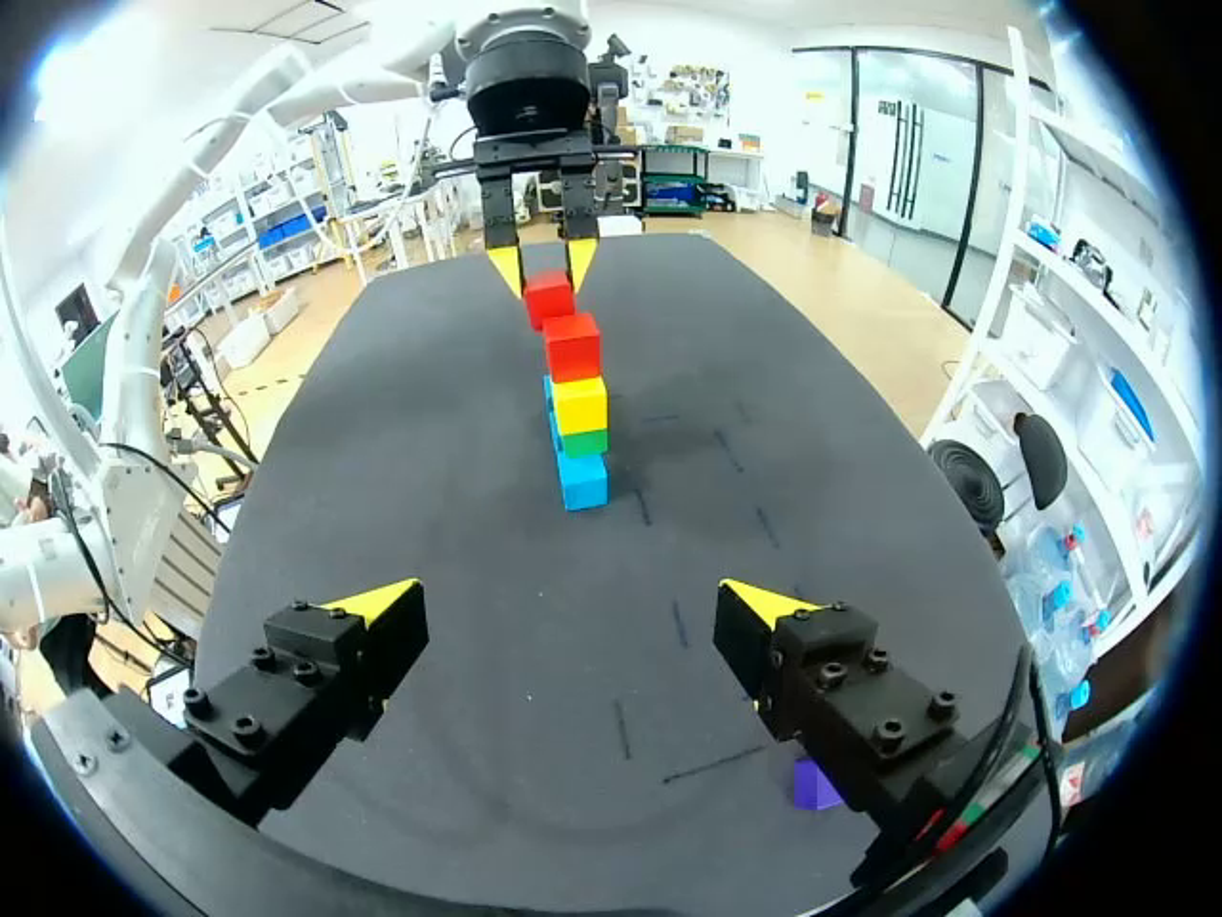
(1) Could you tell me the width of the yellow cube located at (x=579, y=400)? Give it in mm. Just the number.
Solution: 29
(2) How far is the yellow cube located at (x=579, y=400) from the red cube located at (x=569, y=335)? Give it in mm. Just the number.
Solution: 38
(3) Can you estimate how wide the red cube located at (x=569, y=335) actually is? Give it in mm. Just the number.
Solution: 30
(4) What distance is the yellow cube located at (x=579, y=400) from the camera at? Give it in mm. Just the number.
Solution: 234
